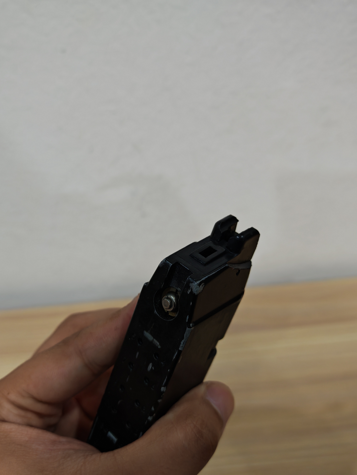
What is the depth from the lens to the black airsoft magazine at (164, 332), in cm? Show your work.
Edge pixels: (228, 216), (121, 447)
True size across the line of sight ≈ 10.0 cm
Size in pixels = √((228 − 121)² + (447 − 216)²) = 255 px
Focal length ≈ 440 px
Depth = focal length × true size / size in pixels = 440 × 10.0 / 255 = 17.3 cm
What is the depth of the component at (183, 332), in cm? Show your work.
Edge pixels: (229, 214), (122, 446)
True size across the line of sight ≈ 10.1 cm
Size in pixels = √((229 − 122)² + (446 − 214)²) = 255 px
Depth = focal length × true size / size in pixels = 440 × 10.1 / 255 = 17.4 cm
